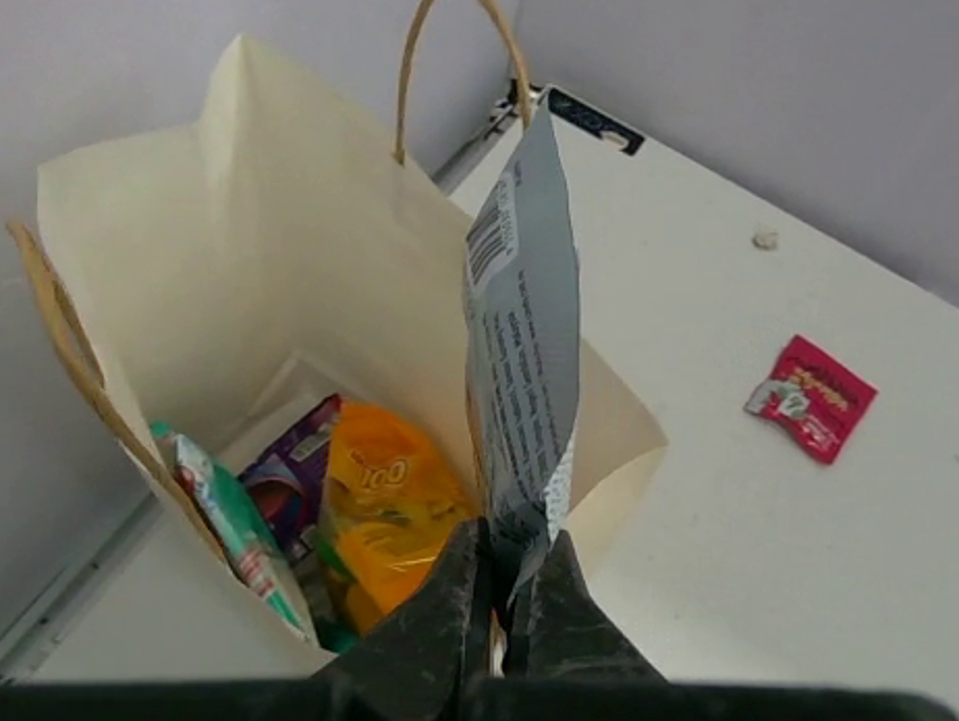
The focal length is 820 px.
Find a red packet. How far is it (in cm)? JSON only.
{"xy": [810, 395], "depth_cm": 69.7}
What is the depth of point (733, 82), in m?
0.728
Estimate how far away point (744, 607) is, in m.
0.607
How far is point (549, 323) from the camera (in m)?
0.112
